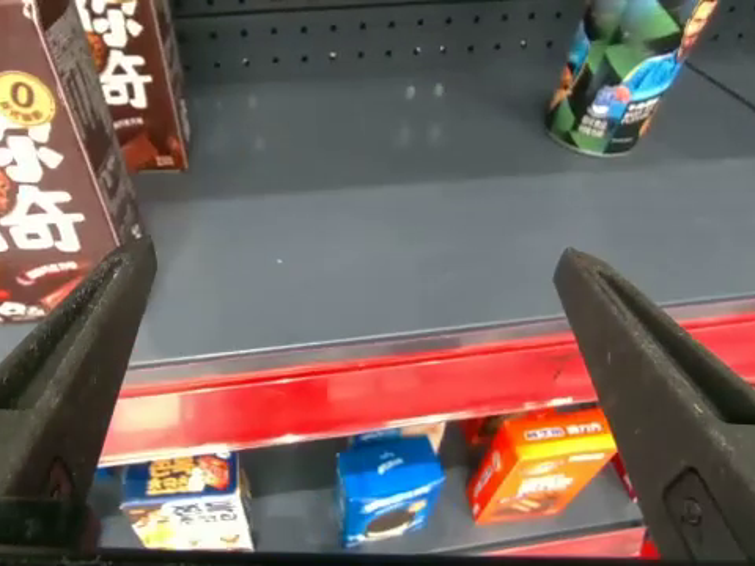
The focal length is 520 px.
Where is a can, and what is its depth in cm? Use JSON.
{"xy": [637, 33], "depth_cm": 31.0}
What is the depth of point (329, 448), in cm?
63.0
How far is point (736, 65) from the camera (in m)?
0.469
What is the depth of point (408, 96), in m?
0.418
